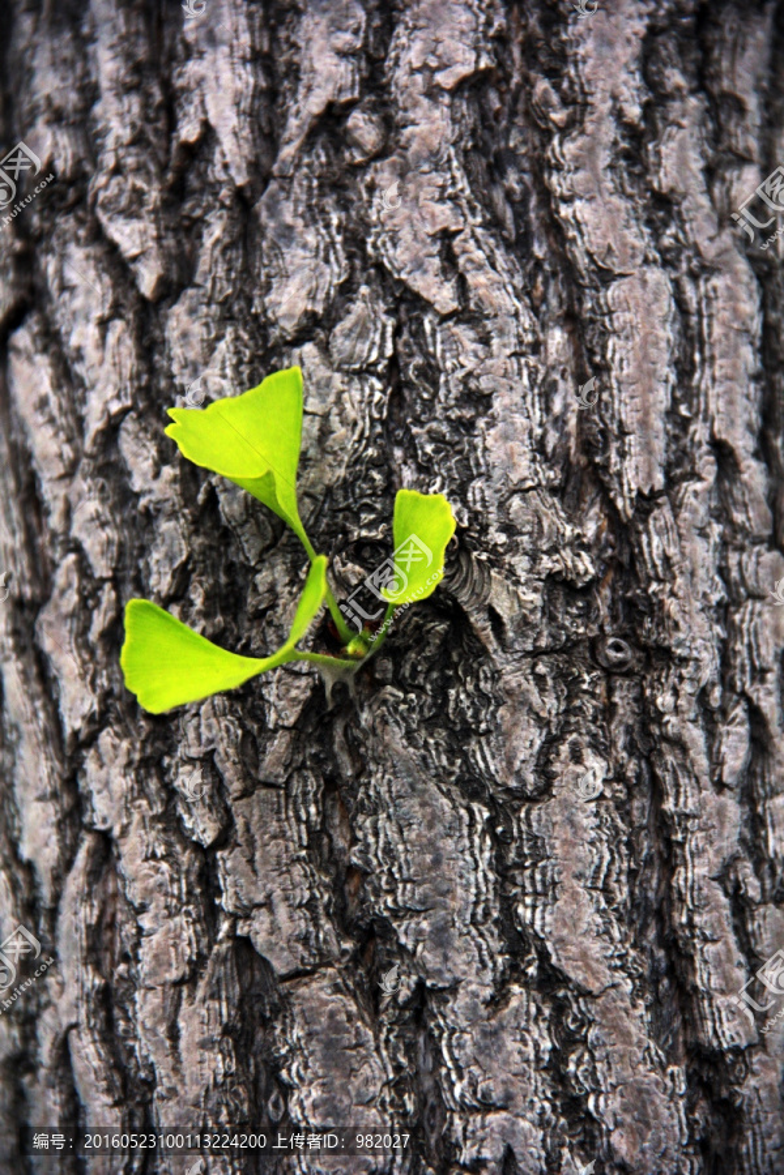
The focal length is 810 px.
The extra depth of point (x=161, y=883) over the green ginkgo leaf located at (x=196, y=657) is 3 centimetres.
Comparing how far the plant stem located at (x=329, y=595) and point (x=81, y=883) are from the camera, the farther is point (x=81, y=883).
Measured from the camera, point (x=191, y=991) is 18 centimetres away.
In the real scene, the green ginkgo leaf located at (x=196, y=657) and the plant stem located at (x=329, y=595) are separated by 3 centimetres, point to point.
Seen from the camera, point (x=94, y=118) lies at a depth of 20 centimetres.
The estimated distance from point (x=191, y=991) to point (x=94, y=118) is 20 centimetres.
